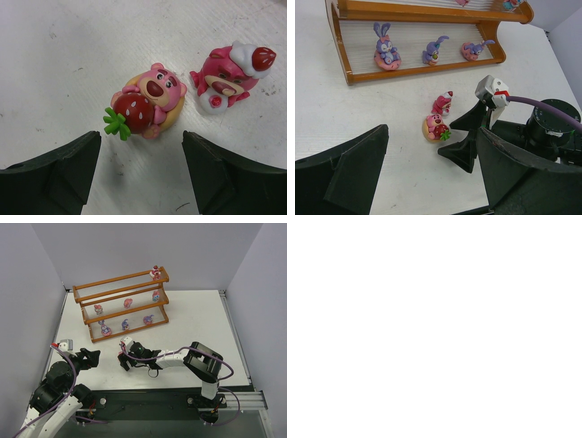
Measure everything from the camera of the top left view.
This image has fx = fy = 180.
**Question:** Under 2.1 inches from my fingertips to the cream-and-strawberry cap at column 244, row 57? True or false?
**Answer:** False.

**Question:** How far from the camera would you say the strawberry at column 150, row 105 is? Report lengths in inches. A rough figure will do. Number only.
**Answer:** 5

